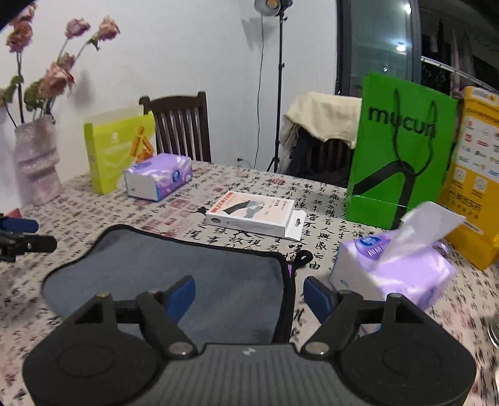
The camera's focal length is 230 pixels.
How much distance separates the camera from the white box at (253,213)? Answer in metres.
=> The camera is 0.378 m from the white box at (253,213).
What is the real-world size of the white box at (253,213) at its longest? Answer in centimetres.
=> 15.9 cm, roughly.
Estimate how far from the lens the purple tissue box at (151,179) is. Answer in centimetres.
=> The purple tissue box at (151,179) sits about 43.0 cm away.
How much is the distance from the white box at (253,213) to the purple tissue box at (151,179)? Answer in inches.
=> Approximately 8.8 in.
